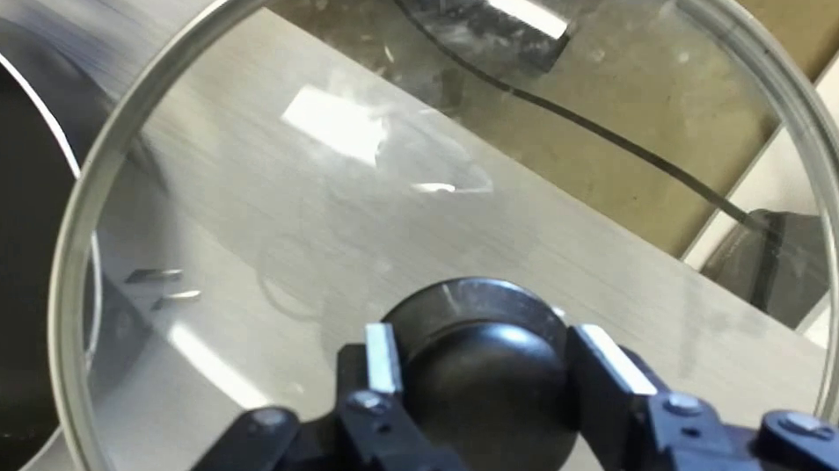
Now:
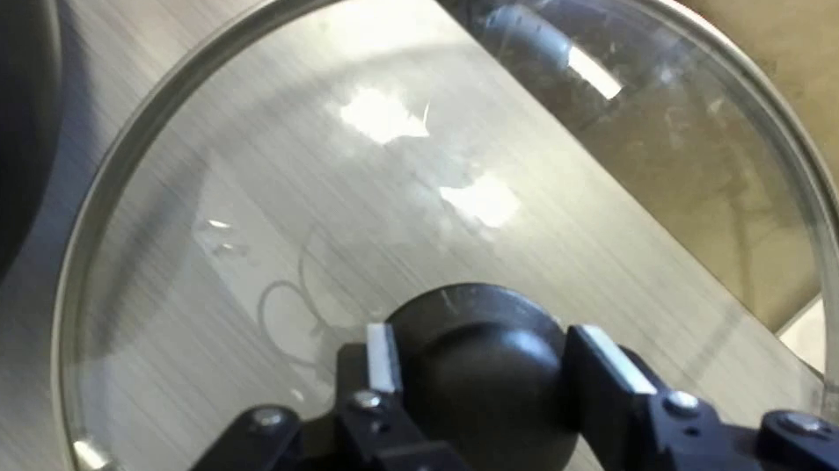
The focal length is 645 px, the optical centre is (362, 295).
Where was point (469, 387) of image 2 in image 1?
moved
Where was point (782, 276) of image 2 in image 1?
[612, 192]
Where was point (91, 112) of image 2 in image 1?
[176, 191]
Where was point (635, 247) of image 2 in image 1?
[523, 192]
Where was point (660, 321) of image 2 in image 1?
[548, 233]
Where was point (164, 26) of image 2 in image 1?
[203, 127]
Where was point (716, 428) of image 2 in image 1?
on the gripper
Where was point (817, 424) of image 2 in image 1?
on the gripper
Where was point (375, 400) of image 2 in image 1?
on the gripper
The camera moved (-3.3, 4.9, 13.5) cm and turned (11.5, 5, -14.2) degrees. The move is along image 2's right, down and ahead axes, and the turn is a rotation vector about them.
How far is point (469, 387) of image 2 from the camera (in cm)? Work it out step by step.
In image 1: it moved, so can't triangulate
Depth ~ 14.6 cm
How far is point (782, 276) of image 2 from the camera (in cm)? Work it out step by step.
In image 1: (612, 192)
Lens distortion: small
Corrected for the turn = (612, 192) rotated by (-11.5, -5, 14.2) degrees = (550, 378)
Disparity in x = 550 - 782 = -232 px
Pixels from centre = 550 - 362 = 188 px
Depth = (focal length * move right - pixels from centre * move ahead) / disparity = (645 * (-3.3) - 188 * 13.5) / (-232) = (-2128.5 - 2538) / (-232) = -4666.5 / (-232) = 20.1 cm
